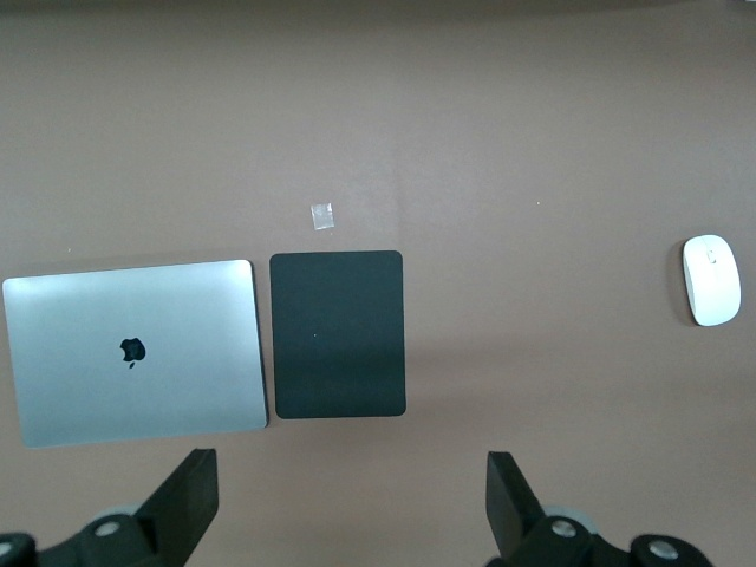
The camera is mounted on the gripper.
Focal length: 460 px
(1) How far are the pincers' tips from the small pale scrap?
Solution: approximately 428 millimeters
